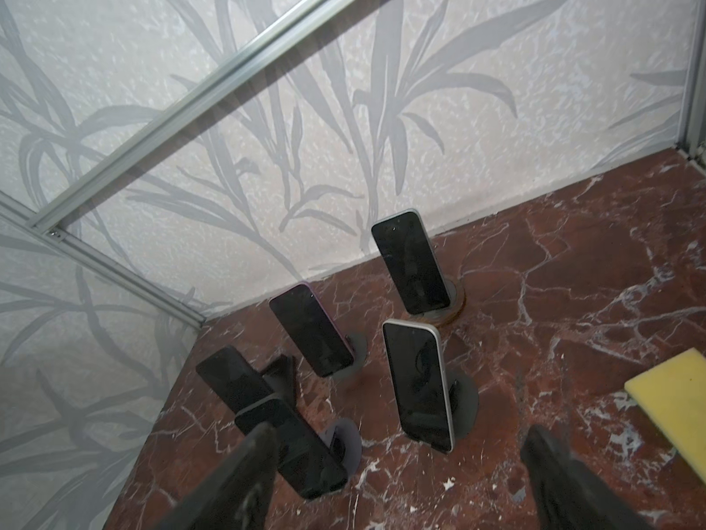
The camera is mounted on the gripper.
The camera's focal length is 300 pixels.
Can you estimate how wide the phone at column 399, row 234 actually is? Around 68 mm, I'd say.
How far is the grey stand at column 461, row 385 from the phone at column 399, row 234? Approximately 208 mm.
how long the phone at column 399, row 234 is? I'd say 143 mm.
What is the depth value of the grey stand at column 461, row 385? Close to 404 mm.
